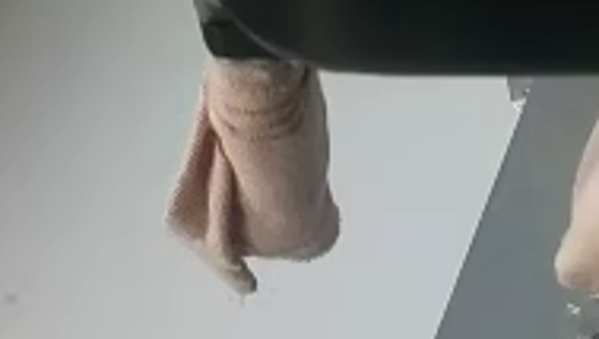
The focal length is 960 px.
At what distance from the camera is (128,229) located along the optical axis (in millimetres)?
1497

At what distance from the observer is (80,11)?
1.879 metres

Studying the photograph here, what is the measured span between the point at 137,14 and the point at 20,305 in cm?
61.3

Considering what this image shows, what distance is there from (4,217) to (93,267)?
215 mm

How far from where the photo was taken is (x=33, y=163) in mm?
1654

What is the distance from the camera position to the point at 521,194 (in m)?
0.402

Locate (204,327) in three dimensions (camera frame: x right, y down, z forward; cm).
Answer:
(-12.9, 21.8, 134.8)

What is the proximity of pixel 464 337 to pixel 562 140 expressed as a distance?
10.3 centimetres

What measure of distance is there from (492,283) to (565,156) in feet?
0.228

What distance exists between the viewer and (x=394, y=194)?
4.578 ft

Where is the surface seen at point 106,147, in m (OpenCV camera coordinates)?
(-0.314, -0.036, 1.623)

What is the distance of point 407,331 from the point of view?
124.9cm

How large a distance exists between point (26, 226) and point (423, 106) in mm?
648

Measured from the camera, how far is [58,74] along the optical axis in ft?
5.833

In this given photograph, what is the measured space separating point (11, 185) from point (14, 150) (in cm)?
7.6

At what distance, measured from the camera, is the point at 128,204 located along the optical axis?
5.023 ft

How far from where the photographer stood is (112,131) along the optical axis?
1.643 m

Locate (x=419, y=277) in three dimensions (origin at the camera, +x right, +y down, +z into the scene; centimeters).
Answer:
(16.3, 14.6, 129.5)
